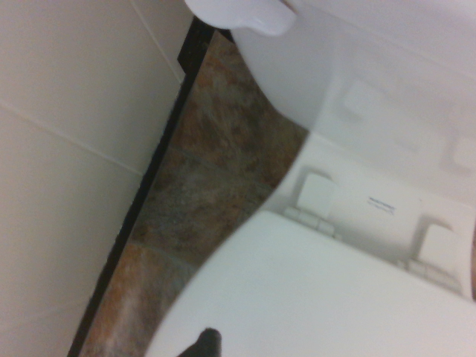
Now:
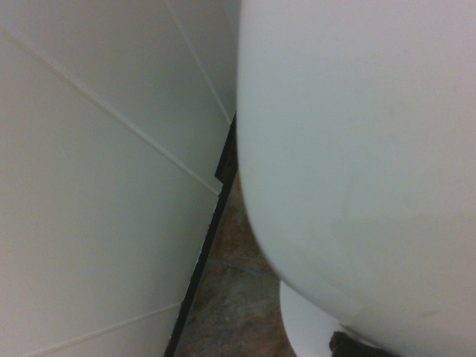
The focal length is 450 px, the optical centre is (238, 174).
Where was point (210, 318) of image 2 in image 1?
[167, 200]
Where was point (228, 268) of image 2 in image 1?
[187, 160]
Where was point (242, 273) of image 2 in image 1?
[198, 165]
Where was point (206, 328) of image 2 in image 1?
[163, 208]
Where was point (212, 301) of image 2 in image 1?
[170, 186]
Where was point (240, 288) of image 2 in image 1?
[196, 177]
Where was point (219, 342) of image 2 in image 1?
[174, 220]
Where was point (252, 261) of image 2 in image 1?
[208, 156]
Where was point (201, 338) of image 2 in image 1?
[158, 215]
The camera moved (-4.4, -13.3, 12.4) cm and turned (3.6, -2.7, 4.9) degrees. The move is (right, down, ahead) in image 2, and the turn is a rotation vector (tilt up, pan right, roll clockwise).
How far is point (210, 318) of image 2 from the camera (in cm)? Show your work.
Same point in image 1: (167, 200)
Lens distortion: small
Corrected for the turn = (167, 200) rotated by (-3.6, 2.7, -4.9) degrees = (192, 233)
Disparity in y = 233 - 318 = -85 px
Pixels from centre = 233 - 174 = 59 px
Depth = (focal length · move down - pixels from centre · move ahead) / disparity = (450 · (-13.3) - 59 · 12.4) / (-85) = (-5985 - 731.6) / (-85) = -6716.6 / (-85) = 79.0 cm
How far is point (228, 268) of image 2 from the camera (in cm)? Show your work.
Same point in image 1: (187, 160)
Lens distortion: small
Corrected for the turn = (187, 160) rotated by (-3.6, 2.7, -4.9) degrees = (209, 192)
Disparity in y = 192 - 268 = -76 px
Pixels from centre = 192 - 174 = 18 px
Depth = (focal length · move down - pixels from centre · move ahead) / disparity = (450 · (-13.3) - 18 · 12.4) / (-76) = (-5985 - 223.2) / (-76) = -6208.2 / (-76) = 81.7 cm
